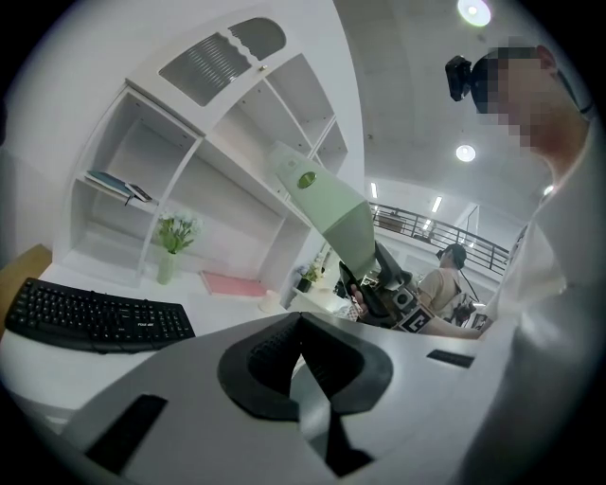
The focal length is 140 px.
Between point (412, 171) and point (188, 315), the object deeper in the scene is point (412, 171).
The estimated depth of point (398, 134) from the camera is 3.4 m.
Relative to the camera, point (399, 236) sits at a depth of 3.8 m.
Comparing point (335, 260) with point (252, 237), the object at greater depth is point (335, 260).
In the real scene, point (412, 171) and point (182, 308) are separated by 5.7 m, point to point.
Point (182, 308) lies at roughly 0.3 m from the camera.
